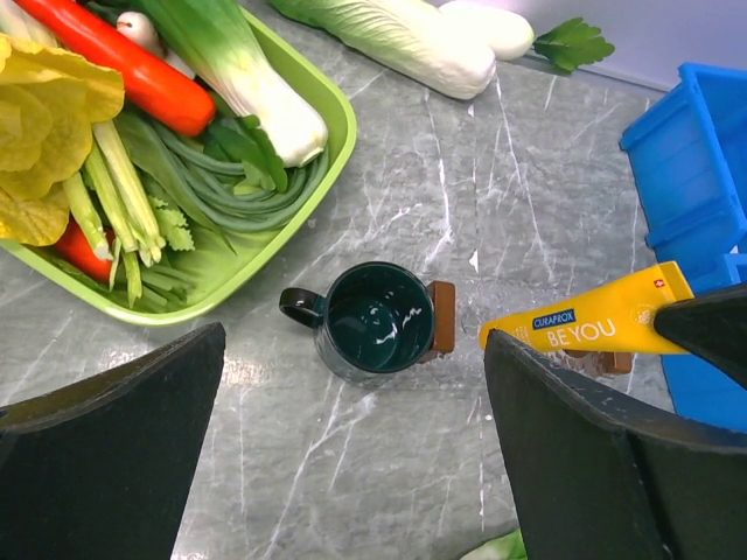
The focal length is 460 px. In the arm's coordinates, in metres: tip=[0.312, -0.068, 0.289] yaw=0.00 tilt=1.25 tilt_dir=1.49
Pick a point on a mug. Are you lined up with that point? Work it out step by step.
Mug: pixel (379, 321)
Spot straight below the gripper: (283, 409)
Offset right in the picture ~ 0.082 m
Offset up in the picture ~ 0.082 m
Picture right, in the arm's axes = (cos(yaw), sin(yaw)) = (cos(0.00), sin(0.00)) = (1.000, 0.000)
Picture up, in the arm's axes = (-sin(yaw), cos(yaw)) = (0.000, 1.000)
Move = offset right * picture right + offset up * picture up = 0.082 * (1.000, 0.000) + 0.082 * (0.000, 1.000) = (0.082, 0.082) m
Target = tip + move = (0.312, -0.068) + (0.082, 0.082) = (0.394, 0.014) m
Length of the move = sqrt(0.082**2 + 0.082**2) = 0.116 m
Lined up (within 0.02 m)? 0.116 >= 0.02, so no
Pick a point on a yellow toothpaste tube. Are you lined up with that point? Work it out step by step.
Yellow toothpaste tube: pixel (611, 317)
Spot straight below the gripper: (283, 409)
Offset right in the picture ~ 0.142 m
Offset up in the picture ~ 0.031 m
Picture right, in the arm's axes = (cos(yaw), sin(yaw)) = (cos(0.00), sin(0.00)) = (1.000, 0.000)
Picture up, in the arm's axes = (-sin(yaw), cos(yaw)) = (0.000, 1.000)
Move = offset right * picture right + offset up * picture up = 0.142 * (1.000, 0.000) + 0.031 * (0.000, 1.000) = (0.142, 0.031) m
Target = tip + move = (0.312, -0.068) + (0.142, 0.031) = (0.454, -0.037) m
Length of the move = sqrt(0.142**2 + 0.031**2) = 0.145 m
Lined up (within 0.02 m)? 0.145 >= 0.02, so no
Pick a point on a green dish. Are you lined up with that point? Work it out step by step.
Green dish: pixel (218, 271)
Spot straight below the gripper: (283, 409)
Offset right in the picture ~ -0.069 m
Offset up in the picture ~ 0.118 m
Picture right, in the arm's axes = (cos(yaw), sin(yaw)) = (cos(0.00), sin(0.00)) = (1.000, 0.000)
Picture up, in the arm's axes = (-sin(yaw), cos(yaw)) = (0.000, 1.000)
Move = offset right * picture right + offset up * picture up = -0.069 * (1.000, 0.000) + 0.118 * (0.000, 1.000) = (-0.069, 0.118) m
Target = tip + move = (0.312, -0.068) + (-0.069, 0.118) = (0.243, 0.050) m
Length of the move = sqrt((-0.069)**2 + 0.118**2) = 0.137 m
Lined up (within 0.02 m)? 0.137 >= 0.02, so no
